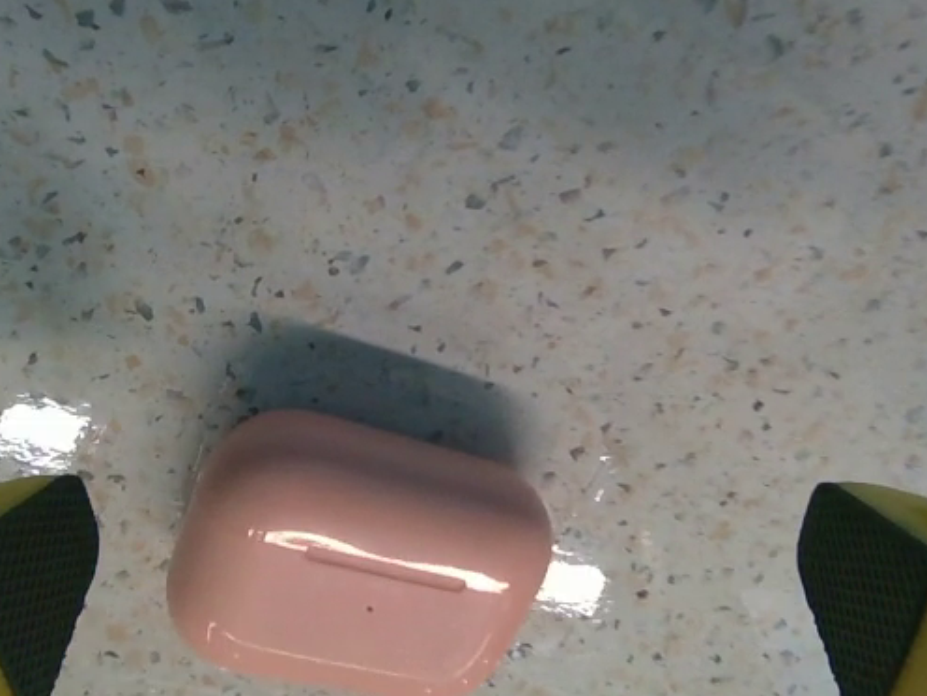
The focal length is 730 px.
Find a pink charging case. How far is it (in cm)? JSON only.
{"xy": [354, 558], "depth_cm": 10.8}
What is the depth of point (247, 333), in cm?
11.8
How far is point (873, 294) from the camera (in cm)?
13.6
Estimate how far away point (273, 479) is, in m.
0.105
